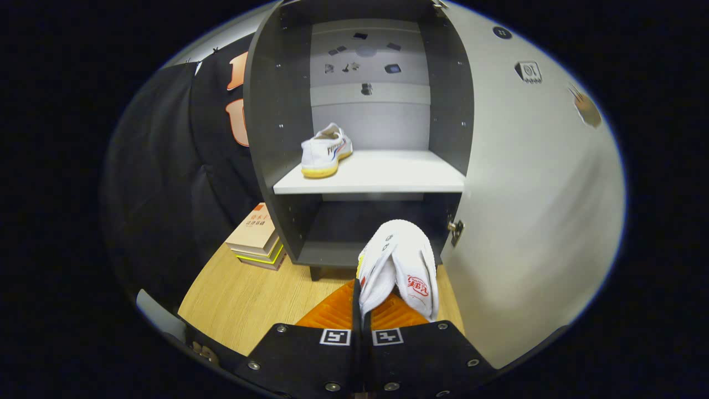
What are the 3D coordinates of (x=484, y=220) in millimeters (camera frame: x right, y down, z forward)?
(172, 22, 207)

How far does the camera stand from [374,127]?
18.68 inches

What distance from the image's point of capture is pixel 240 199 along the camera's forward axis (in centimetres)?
80.7

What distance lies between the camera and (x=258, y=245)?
1.379 feet

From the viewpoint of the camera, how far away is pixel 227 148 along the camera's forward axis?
644mm

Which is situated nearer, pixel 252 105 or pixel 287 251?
pixel 252 105

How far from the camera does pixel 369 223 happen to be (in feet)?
1.562

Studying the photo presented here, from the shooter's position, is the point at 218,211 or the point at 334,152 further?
the point at 218,211

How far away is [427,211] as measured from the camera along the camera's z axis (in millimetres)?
502

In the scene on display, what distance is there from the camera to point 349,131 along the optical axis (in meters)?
0.486

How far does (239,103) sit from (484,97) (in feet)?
2.740

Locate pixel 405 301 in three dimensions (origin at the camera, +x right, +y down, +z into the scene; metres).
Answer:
(0.031, 0.074, 0.105)

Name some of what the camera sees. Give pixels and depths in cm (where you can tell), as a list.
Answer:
- open cabinet door (532,183)
- held shoe (400,269)
- cabinet walls (273,127): 27.3 cm
- wooden floor (238,299): 35.0 cm
- white shelf (382,175): 31.2 cm

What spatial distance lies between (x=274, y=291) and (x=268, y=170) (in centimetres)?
36.1

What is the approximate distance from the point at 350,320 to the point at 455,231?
0.925ft

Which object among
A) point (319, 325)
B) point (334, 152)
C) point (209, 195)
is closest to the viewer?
point (319, 325)

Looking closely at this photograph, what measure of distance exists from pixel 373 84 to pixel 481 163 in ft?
1.319

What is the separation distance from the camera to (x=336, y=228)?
46.5 cm
